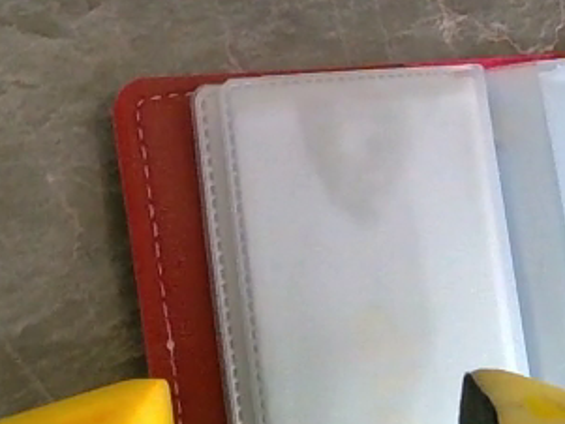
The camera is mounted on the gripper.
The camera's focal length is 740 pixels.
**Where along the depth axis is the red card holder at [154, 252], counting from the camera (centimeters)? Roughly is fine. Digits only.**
11

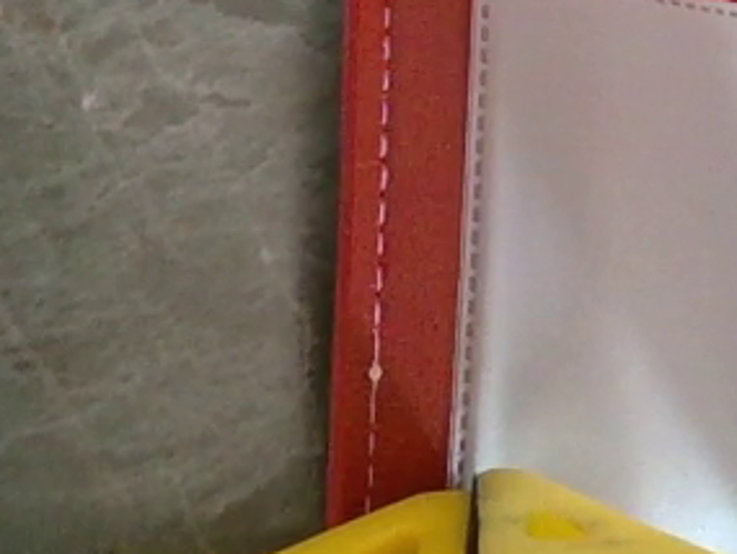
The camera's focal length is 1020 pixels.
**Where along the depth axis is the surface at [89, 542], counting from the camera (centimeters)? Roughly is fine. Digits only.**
9

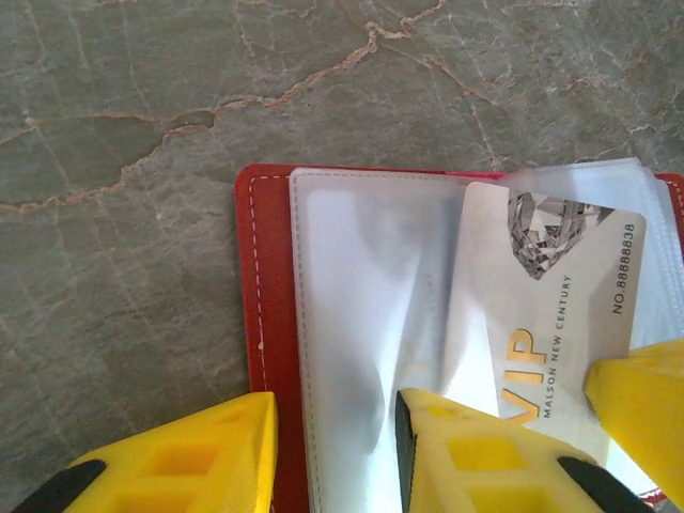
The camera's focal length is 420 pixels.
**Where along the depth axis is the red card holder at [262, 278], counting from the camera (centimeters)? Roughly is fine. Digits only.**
9

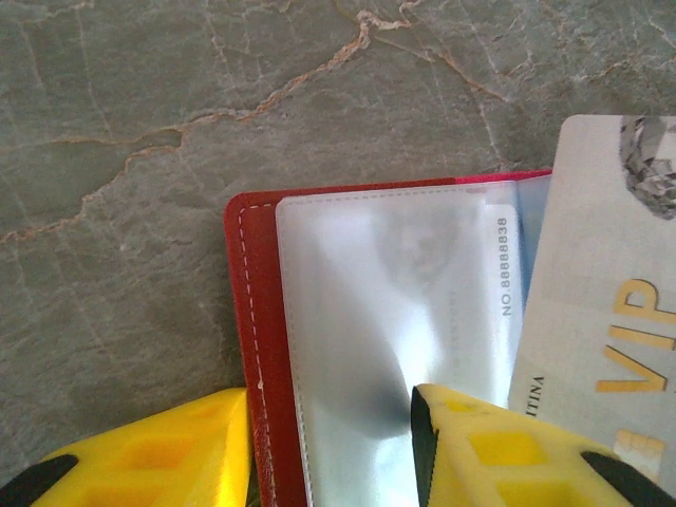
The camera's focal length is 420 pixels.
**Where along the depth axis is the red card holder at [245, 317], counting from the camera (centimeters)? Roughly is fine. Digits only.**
9

